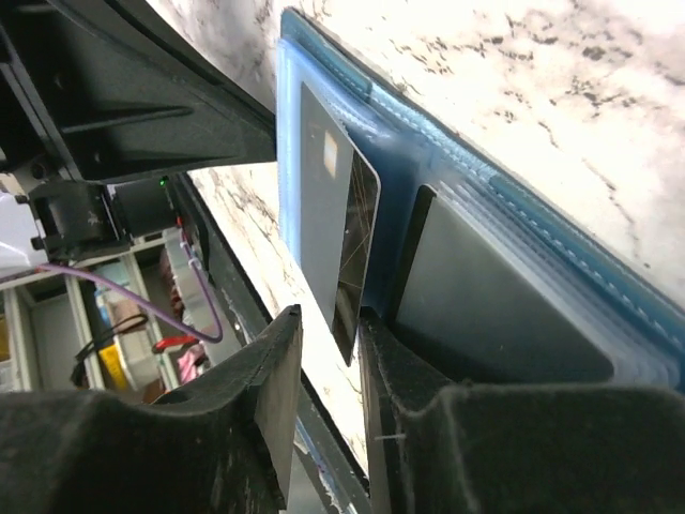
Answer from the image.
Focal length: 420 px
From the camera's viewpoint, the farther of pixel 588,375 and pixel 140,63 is pixel 140,63.
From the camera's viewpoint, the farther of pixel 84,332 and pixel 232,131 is pixel 84,332.
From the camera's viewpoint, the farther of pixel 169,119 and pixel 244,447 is pixel 169,119.
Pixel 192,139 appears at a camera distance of 6.6 inches.
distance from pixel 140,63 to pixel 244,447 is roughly 5.5 inches
